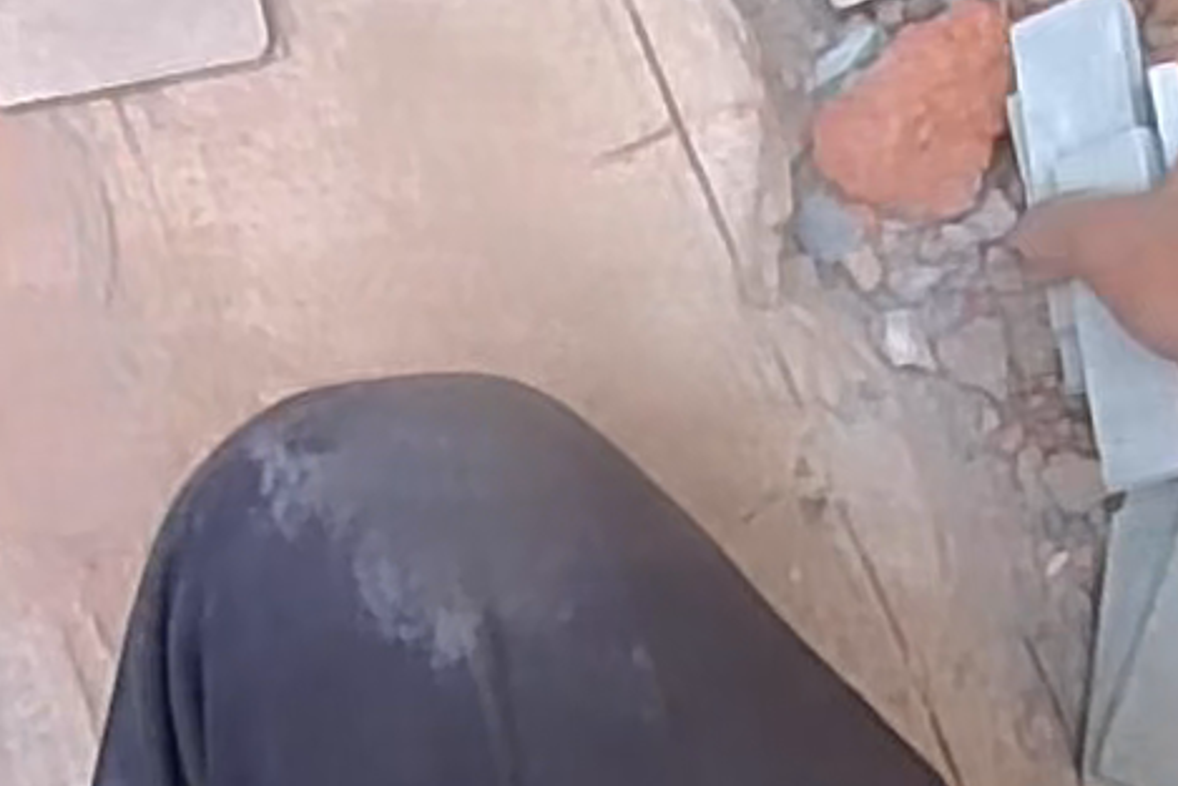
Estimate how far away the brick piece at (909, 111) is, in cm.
58.8
